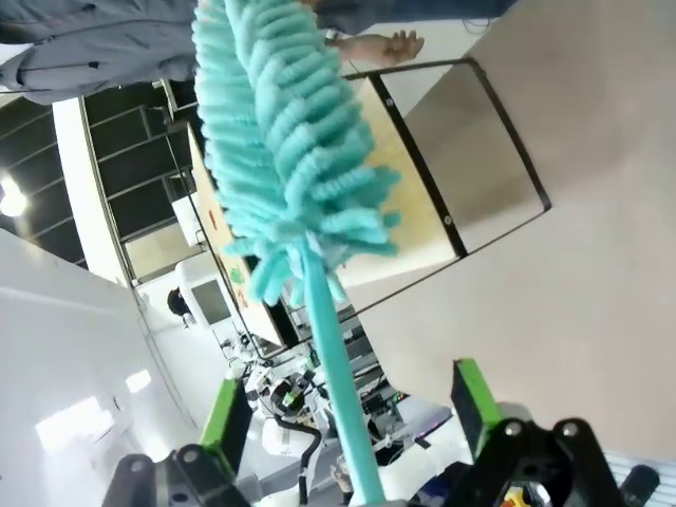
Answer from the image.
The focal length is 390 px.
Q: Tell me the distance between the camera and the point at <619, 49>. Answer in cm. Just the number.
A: 24.9
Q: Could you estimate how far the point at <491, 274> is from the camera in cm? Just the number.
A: 64.0
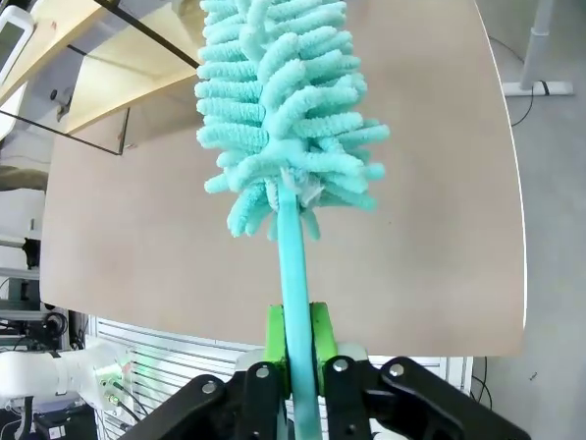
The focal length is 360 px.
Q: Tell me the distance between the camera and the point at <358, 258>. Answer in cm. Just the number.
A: 52.9
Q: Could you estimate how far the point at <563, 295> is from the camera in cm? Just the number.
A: 102.3
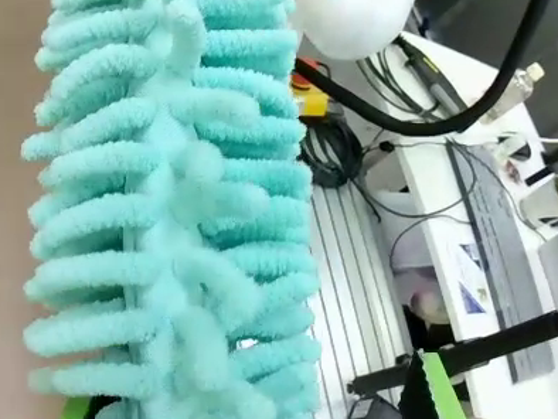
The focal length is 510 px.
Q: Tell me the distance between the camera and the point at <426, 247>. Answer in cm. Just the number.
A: 74.4
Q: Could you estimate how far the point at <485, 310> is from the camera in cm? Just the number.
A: 71.9
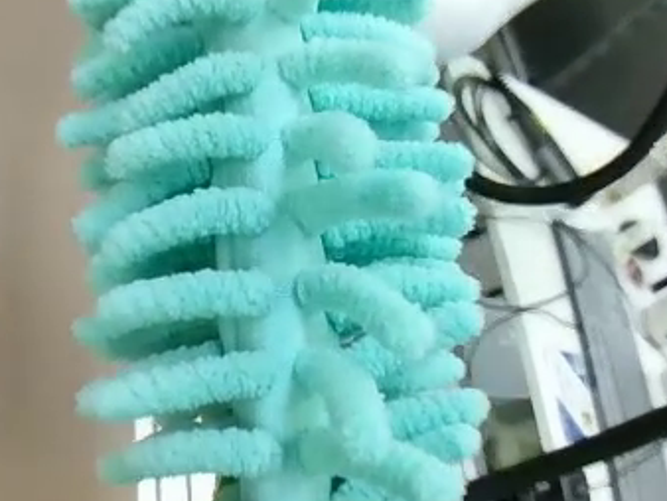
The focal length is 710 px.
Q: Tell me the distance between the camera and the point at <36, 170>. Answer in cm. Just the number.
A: 55.2
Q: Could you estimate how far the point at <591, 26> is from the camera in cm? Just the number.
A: 221.3
